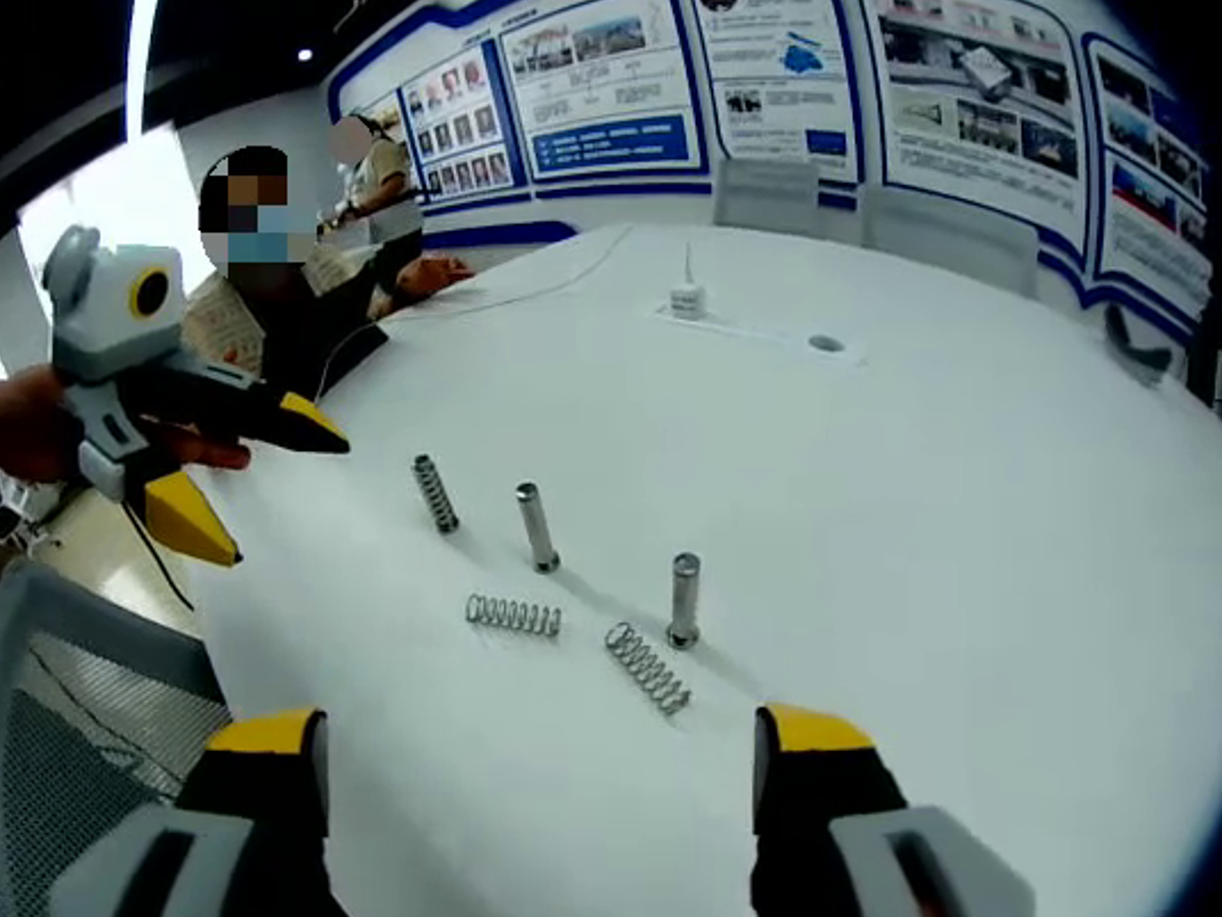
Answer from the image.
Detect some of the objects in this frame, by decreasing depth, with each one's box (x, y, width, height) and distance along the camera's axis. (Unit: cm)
wall poster: [401, 43, 126, 162]; 255.6 cm
gray mesh chair: [714, 160, 107, 77]; 155.5 cm
small white device: [668, 246, 39, 73]; 50.4 cm
metal spring: [413, 454, 48, 80]; 29.2 cm
silver metal pin: [515, 481, 46, 94]; 27.6 cm
metal spring: [465, 593, 96, 46]; 25.9 cm
metal spring: [604, 623, 87, 93]; 22.7 cm
silver metal pin: [666, 552, 34, 98]; 21.8 cm

